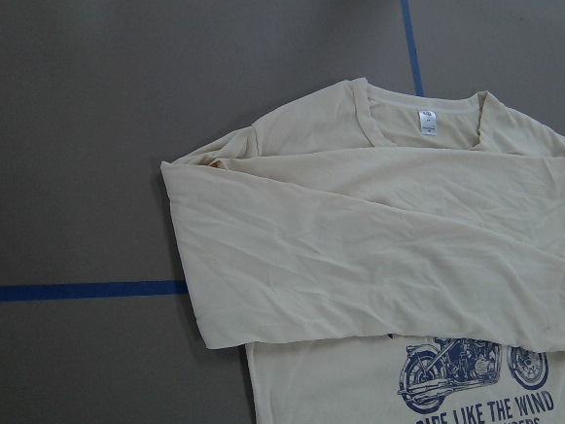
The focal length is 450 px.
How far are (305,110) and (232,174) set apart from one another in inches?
3.82

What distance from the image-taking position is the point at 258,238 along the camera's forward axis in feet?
1.153

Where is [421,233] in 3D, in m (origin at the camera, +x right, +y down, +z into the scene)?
(0.127, 0.020, 0.413)

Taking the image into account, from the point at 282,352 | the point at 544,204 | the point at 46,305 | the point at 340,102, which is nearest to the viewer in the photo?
the point at 46,305

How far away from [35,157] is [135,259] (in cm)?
9.9

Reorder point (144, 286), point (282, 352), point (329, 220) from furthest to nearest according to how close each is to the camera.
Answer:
point (329, 220) > point (282, 352) > point (144, 286)

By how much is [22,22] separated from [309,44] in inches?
9.50

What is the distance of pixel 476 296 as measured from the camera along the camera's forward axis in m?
0.422

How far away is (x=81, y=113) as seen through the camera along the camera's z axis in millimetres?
335

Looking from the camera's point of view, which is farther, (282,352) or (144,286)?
(282,352)

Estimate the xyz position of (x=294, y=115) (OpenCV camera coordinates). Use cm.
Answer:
(1.0, -8.4, 39.5)

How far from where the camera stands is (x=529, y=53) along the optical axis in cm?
56.1

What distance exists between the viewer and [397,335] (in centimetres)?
38.4

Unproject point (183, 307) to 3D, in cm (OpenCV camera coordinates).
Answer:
(-7.2, 6.9, 32.5)

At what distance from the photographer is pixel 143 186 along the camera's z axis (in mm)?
339

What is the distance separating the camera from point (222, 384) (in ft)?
1.053

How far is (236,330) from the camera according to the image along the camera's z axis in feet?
1.070

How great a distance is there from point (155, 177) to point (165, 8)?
6.03 inches

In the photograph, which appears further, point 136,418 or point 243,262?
point 243,262

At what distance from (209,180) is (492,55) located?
38.8cm

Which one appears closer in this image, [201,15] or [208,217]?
[208,217]

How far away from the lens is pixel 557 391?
1.426 feet

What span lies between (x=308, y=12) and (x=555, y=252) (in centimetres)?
35.7
